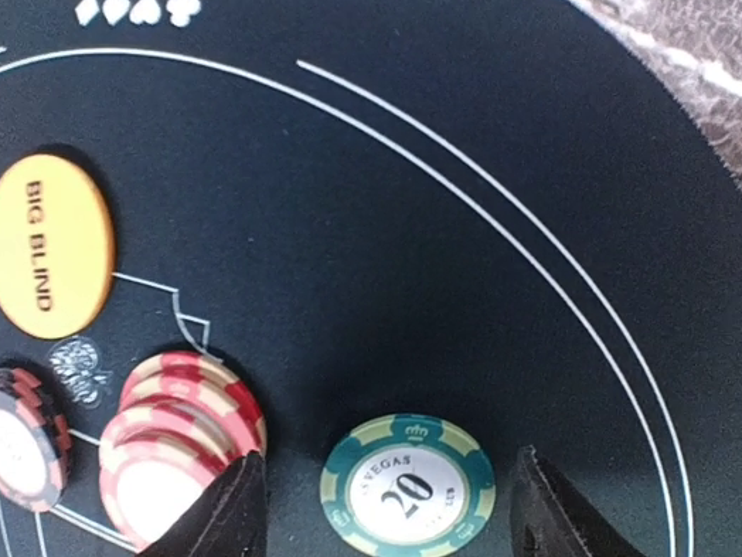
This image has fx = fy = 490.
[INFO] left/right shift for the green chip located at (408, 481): right 0.004 m
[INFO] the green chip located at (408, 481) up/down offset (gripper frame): down 0.004 m
